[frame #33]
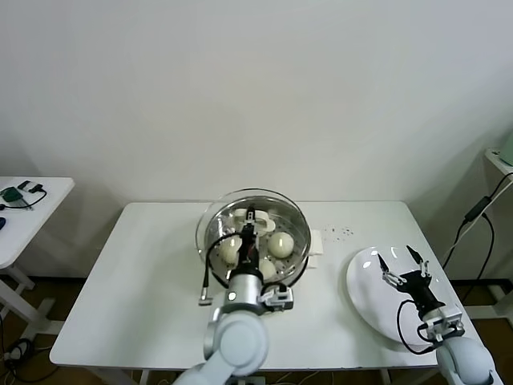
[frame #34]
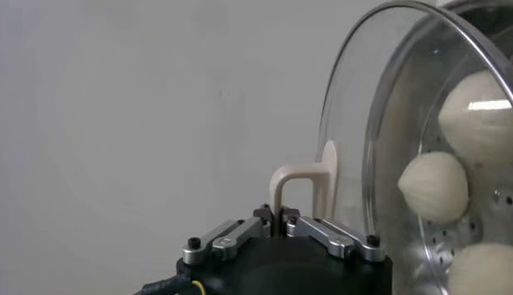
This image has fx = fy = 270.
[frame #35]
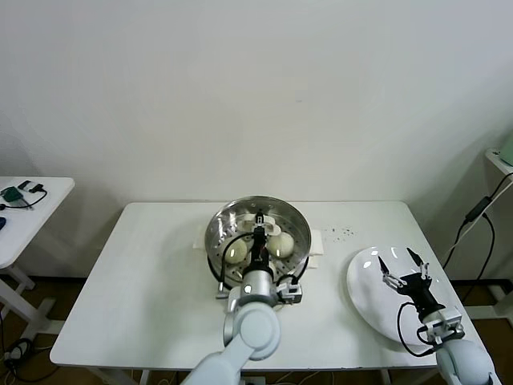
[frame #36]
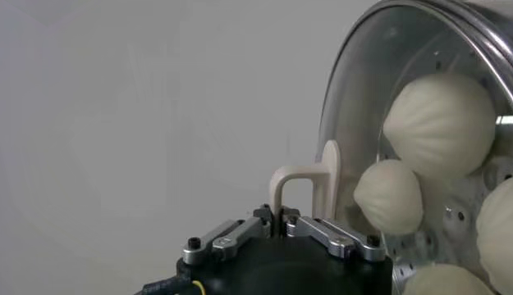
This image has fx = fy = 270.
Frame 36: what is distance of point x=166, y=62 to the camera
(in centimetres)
52.3
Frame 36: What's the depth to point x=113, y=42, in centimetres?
51.9
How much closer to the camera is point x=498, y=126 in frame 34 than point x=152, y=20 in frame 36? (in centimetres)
32.2
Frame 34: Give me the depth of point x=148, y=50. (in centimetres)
56.6
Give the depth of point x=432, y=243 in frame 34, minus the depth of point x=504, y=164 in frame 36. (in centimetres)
14.5
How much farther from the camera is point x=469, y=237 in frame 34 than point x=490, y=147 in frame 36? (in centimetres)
8.8
